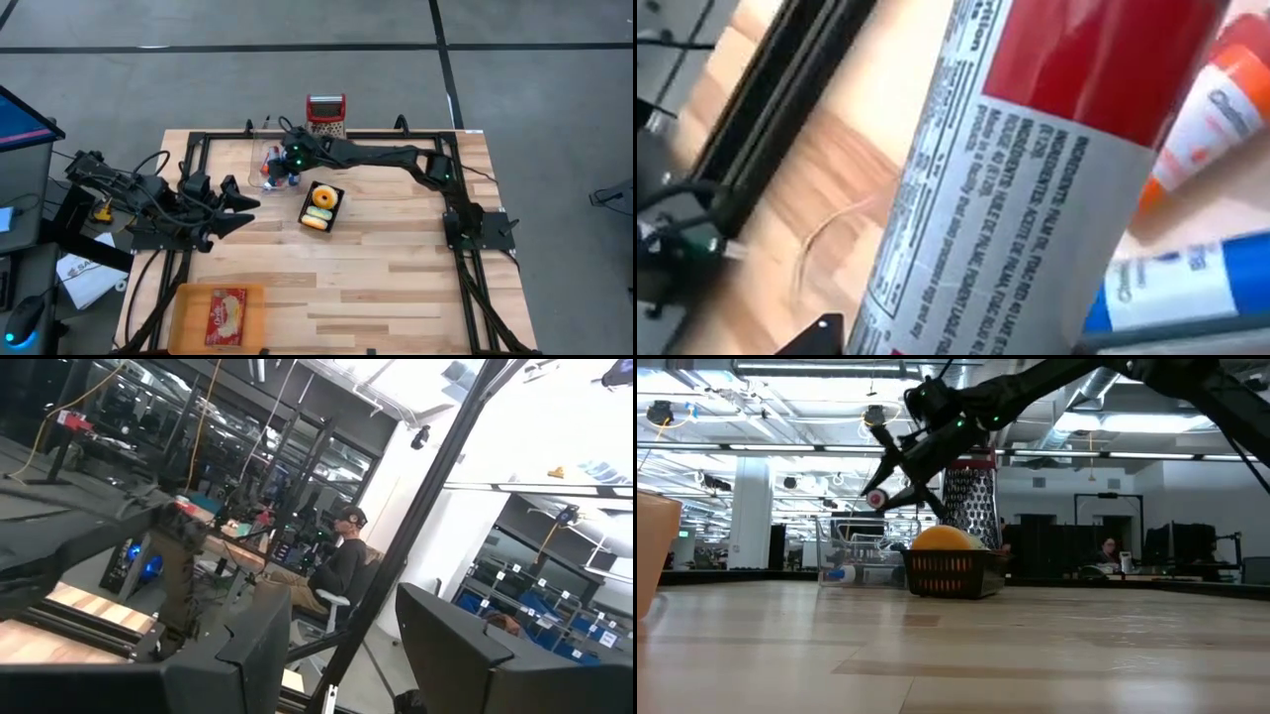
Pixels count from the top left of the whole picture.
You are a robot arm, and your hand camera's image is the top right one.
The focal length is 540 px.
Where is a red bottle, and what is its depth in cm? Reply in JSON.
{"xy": [1040, 195], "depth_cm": 6.8}
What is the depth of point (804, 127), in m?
0.38
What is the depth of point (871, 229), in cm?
31.4
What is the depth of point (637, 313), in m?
0.42
